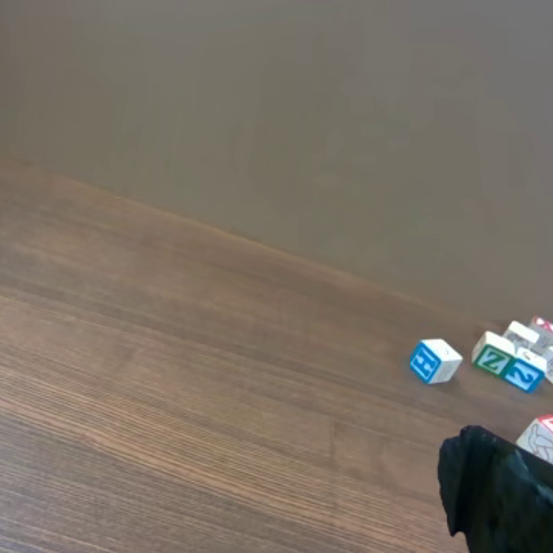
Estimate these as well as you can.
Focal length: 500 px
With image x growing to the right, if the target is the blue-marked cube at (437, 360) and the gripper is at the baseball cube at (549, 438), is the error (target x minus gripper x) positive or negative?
negative

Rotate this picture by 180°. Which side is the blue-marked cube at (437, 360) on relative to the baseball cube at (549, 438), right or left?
right

